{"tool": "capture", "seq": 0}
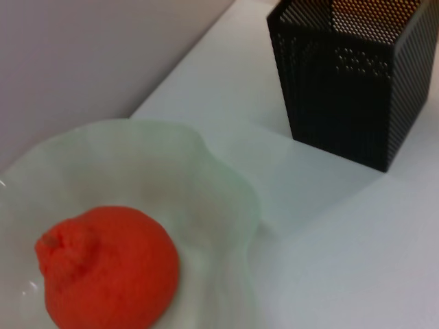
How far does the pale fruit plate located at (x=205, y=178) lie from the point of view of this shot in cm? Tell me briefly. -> 27.2 cm from the camera.
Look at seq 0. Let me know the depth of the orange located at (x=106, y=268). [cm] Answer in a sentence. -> It's roughly 23.2 cm from the lens.
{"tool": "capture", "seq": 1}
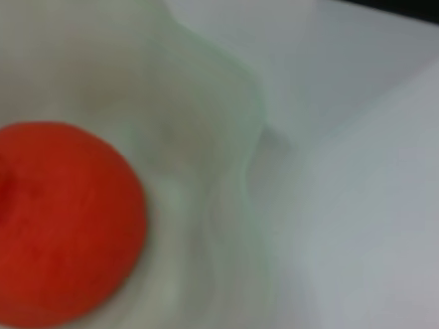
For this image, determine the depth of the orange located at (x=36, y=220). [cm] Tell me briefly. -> Maybe 21.1 cm.
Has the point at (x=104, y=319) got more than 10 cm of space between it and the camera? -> Yes.
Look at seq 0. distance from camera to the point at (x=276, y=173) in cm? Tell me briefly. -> 30.7 cm.
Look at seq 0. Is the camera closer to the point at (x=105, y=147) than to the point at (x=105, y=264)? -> No.
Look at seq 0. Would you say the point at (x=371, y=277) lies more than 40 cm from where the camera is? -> No.
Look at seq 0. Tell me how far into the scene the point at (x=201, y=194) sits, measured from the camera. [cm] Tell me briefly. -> Somewhere near 27.8 cm.
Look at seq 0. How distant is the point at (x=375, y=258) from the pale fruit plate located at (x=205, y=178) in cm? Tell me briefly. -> Best guess: 11.5 cm.
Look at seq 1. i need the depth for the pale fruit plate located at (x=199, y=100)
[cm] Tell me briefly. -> Approximately 23.9 cm.
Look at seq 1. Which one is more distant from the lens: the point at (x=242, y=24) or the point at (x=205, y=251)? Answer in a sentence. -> The point at (x=242, y=24) lies farther out.
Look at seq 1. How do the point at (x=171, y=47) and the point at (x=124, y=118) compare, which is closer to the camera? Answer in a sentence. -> The point at (x=171, y=47) is closer to the camera.
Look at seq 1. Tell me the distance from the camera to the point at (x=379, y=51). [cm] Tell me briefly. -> About 26.4 cm from the camera.
